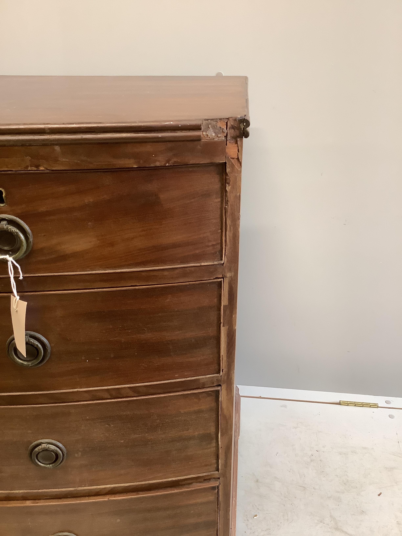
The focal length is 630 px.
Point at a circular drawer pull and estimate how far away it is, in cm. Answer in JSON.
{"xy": [32, 350], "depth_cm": 79.2}
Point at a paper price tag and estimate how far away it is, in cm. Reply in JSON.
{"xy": [19, 324], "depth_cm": 75.6}
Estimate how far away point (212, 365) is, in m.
0.847
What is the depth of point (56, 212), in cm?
73.8
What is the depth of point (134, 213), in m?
0.751
